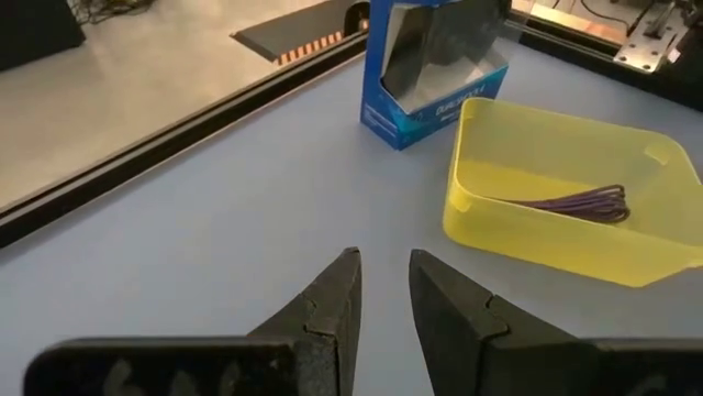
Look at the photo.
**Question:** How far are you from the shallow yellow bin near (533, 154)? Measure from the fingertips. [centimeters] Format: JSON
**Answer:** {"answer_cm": 33.9}

